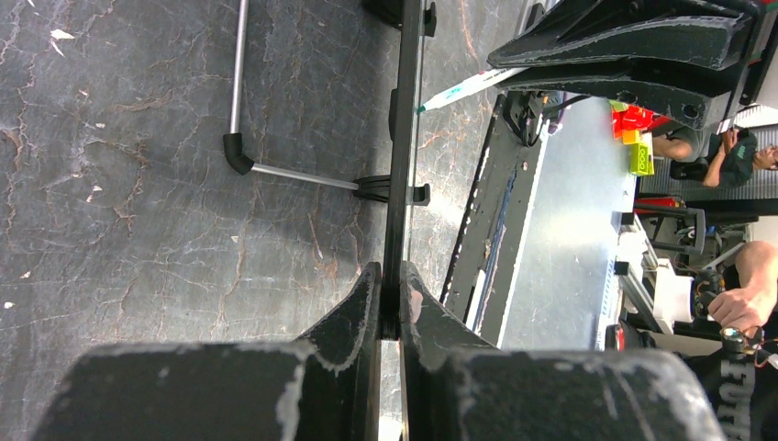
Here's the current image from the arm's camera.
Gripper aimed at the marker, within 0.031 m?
no
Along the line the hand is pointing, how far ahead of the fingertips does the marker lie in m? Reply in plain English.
The forward distance from the fingertips along the gripper's axis to the marker is 0.147 m.
